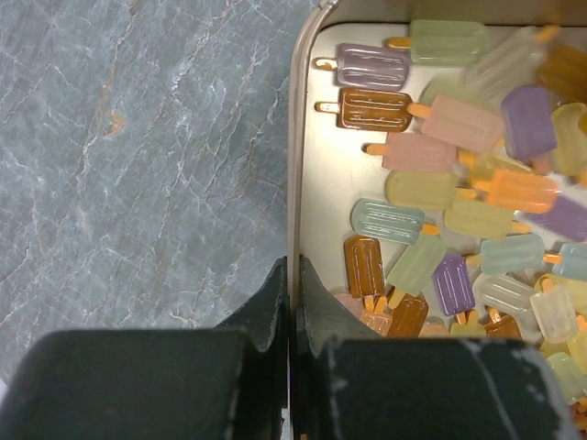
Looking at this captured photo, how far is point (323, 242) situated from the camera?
0.17 m

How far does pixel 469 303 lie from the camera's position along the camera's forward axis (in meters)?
0.18

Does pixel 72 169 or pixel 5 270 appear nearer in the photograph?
pixel 72 169

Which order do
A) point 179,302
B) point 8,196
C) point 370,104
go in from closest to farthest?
point 370,104, point 179,302, point 8,196

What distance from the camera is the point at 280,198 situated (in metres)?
0.22

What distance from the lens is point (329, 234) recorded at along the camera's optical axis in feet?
0.56

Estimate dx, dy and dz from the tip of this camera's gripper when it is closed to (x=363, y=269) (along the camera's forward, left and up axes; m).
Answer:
(0.025, -0.033, -0.005)

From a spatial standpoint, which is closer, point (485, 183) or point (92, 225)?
point (485, 183)

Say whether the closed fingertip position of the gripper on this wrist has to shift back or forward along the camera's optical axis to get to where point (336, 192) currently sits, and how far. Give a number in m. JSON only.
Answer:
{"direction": "forward", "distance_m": 0.018}

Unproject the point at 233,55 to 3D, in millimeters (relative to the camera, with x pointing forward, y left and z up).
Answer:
(206, 38, 96)

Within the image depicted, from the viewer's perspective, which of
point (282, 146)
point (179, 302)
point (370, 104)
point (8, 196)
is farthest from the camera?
point (8, 196)

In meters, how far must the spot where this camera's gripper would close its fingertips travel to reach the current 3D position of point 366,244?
0.04

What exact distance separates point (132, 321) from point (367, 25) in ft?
0.81

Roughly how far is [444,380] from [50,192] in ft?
1.00

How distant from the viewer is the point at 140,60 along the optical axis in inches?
8.74

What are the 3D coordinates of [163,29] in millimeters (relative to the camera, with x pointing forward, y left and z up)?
(214, 81, 115)

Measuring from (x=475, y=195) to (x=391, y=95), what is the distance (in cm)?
6.0

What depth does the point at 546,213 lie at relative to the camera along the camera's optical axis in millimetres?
164

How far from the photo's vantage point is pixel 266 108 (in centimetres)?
20.7

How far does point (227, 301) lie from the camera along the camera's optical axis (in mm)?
241

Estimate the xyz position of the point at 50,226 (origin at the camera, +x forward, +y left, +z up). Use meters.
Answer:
(0.269, 0.187, -0.004)

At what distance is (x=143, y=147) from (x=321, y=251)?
5.59 inches

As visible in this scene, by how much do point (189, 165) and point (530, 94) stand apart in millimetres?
186

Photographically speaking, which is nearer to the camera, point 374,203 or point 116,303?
point 374,203

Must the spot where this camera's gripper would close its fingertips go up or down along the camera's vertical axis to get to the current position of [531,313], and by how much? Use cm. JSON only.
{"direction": "down", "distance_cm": 2.7}

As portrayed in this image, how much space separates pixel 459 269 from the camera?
0.568 feet

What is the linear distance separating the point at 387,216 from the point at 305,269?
60 mm
